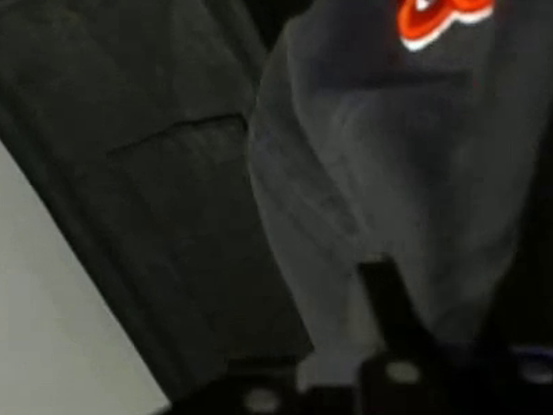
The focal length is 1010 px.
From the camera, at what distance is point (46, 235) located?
1431mm

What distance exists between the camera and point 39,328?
4.602 feet

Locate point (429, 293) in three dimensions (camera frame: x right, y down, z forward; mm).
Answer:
(23, 13, 152)

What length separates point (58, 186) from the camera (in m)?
1.260

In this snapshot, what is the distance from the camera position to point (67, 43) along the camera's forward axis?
1125 millimetres

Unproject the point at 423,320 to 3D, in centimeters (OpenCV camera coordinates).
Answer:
(2.1, 1.6, 14.8)

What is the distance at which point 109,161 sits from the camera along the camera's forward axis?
1195 millimetres

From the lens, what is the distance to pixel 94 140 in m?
1.193

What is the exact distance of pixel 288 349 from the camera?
1186mm

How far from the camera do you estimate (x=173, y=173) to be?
114.0cm

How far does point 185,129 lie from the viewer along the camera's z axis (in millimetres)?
1084
